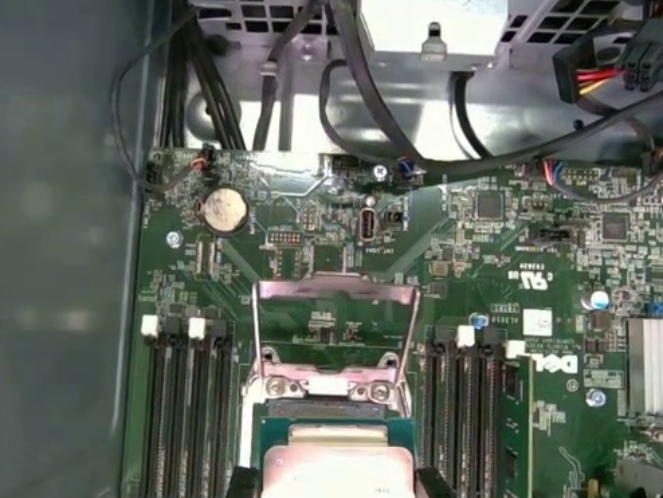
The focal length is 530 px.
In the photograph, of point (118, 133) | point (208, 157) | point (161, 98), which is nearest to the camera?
point (118, 133)

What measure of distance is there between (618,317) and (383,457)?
0.515 ft

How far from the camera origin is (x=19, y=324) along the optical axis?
150mm

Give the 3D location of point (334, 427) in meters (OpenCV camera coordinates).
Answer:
(0.001, 0.051, 0.151)

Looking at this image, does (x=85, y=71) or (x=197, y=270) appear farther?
(x=197, y=270)

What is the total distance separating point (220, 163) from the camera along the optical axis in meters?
0.252

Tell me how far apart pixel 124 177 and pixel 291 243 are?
8.0 centimetres

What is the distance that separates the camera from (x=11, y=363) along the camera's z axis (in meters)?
0.146

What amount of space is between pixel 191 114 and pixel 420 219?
128 mm

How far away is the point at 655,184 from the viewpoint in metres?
0.247

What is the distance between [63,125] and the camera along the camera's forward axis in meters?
0.173

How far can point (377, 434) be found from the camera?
15.0 centimetres

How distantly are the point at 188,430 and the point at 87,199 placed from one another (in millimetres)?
110

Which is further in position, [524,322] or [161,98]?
[161,98]

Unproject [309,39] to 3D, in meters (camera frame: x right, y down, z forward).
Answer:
(-0.011, -0.106, 0.270)

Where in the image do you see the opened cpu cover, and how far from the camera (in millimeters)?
(337, 314), 243 millimeters

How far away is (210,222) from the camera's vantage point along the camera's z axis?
24.2cm

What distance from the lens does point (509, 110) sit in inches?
10.72
